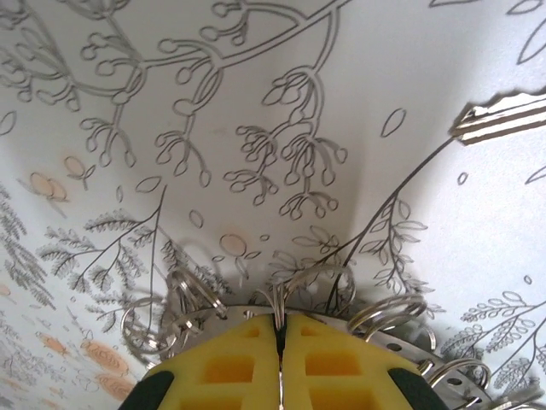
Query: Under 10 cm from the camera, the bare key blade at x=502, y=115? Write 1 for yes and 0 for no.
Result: 1
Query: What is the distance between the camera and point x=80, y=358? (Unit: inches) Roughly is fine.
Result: 8 in, roughly.
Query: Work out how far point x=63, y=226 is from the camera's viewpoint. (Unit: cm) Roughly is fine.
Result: 12 cm, roughly.
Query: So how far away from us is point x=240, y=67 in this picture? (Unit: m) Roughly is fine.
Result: About 0.07 m.
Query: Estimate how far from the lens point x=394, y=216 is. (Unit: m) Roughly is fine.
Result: I'd say 0.08 m.
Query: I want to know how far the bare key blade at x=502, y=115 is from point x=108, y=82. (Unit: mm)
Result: Roughly 88 mm.
